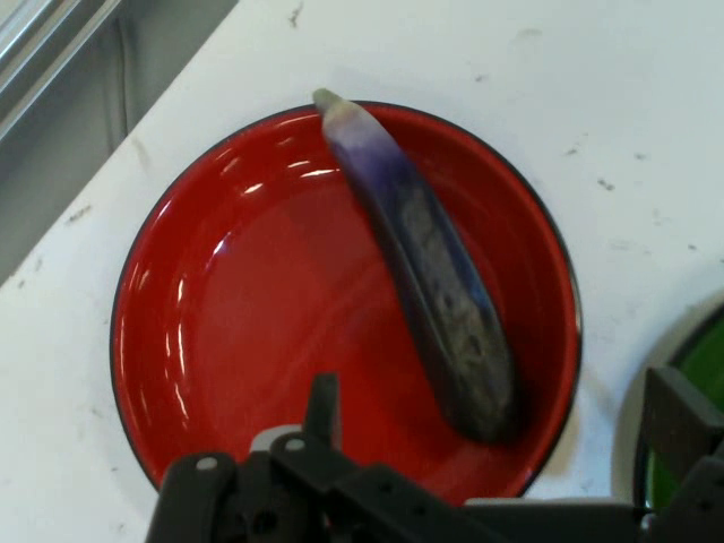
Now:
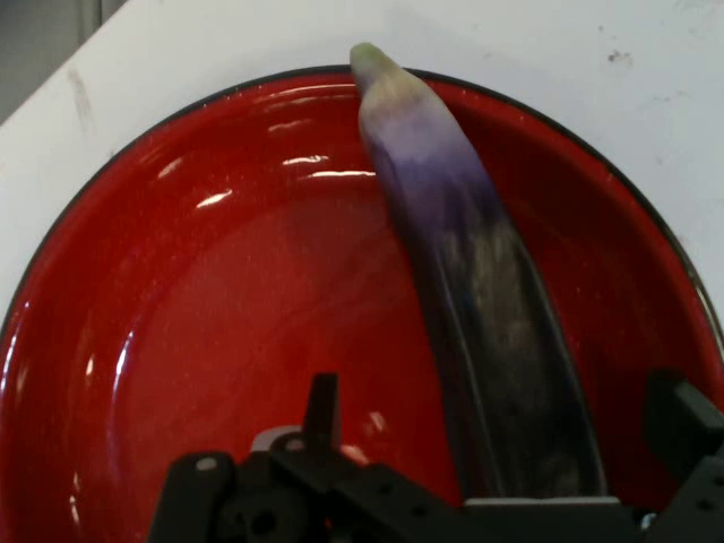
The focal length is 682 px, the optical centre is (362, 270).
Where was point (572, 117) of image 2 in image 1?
[459, 118]
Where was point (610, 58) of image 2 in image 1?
[477, 79]
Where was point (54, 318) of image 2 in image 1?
[148, 287]
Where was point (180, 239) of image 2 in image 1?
[221, 230]
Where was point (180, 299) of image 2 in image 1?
[225, 269]
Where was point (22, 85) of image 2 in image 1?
[70, 175]
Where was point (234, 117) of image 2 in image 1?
[247, 145]
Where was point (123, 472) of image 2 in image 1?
[203, 386]
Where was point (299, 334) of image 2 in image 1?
[306, 279]
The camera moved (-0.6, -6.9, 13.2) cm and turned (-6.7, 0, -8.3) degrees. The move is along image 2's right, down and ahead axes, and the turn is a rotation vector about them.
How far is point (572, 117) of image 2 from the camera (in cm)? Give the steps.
In image 1: (459, 118)
Lens distortion: small
Corrected for the turn = (459, 118) rotated by (6.7, 0, 8.3) degrees = (490, 48)
Shift in x = 490 - 572 = -82 px
Pixels from centre = 490 - 362 = 128 px
Depth = (focal length × move right - pixels from centre × move ahead) / shift = (682 × (-0.6) - 128 × 13.2) / (-82) = (-409.2 - 1689.6) / (-82) = -2098.8 / (-82) = 25.6 cm
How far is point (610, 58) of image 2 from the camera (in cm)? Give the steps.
In image 1: (477, 79)
Lens distortion: small
Corrected for the turn = (477, 79) rotated by (6.7, 0, 8.3) degrees = (515, 10)
Shift in x = 515 - 610 = -95 px
Pixels from centre = 515 - 362 = 153 px
Depth = (focal length × move right - pixels from centre × move ahead) / shift = (682 × (-0.6) - 153 × 13.2) / (-95) = (-409.2 - 2019.6) / (-95) = -2428.8 / (-95) = 25.6 cm
